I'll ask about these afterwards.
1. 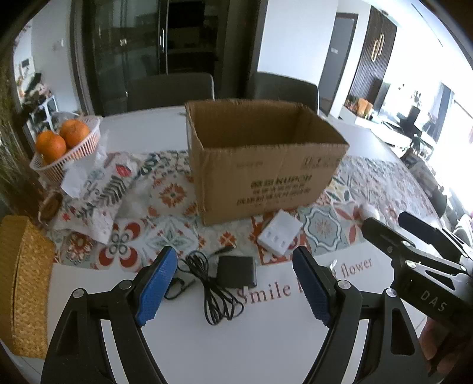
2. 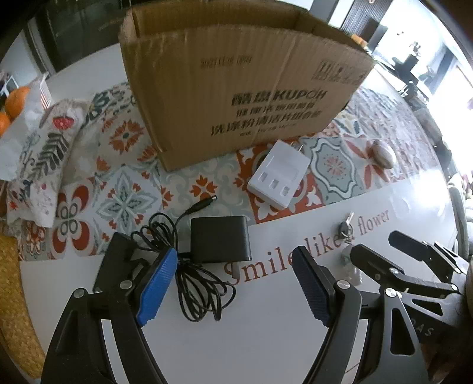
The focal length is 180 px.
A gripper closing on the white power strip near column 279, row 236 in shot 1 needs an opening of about 0.05 m.
